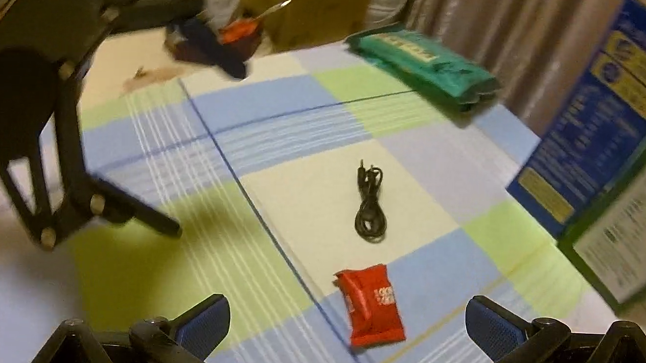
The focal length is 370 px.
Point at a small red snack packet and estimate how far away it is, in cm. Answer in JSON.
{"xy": [371, 310], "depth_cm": 25.8}
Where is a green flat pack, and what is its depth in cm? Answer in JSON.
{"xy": [422, 66], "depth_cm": 48.6}
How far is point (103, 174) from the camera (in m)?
0.295
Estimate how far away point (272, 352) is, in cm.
24.0
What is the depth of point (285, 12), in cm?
101.3
